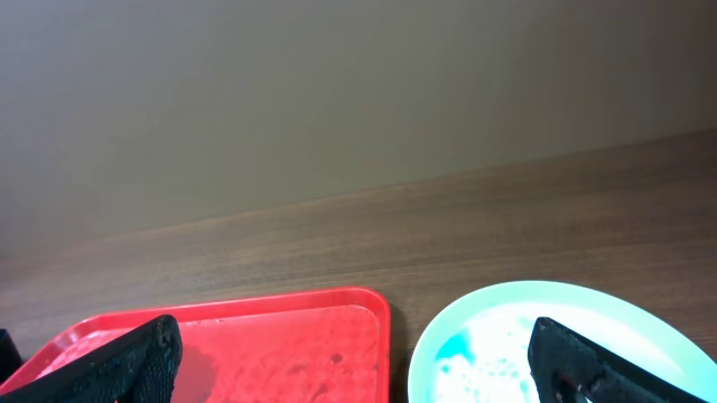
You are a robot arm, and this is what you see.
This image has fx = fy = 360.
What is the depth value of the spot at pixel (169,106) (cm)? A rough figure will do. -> 59 centimetres.
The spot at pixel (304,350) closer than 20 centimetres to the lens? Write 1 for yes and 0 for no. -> 0
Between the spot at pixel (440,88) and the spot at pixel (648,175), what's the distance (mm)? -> 297 millimetres.
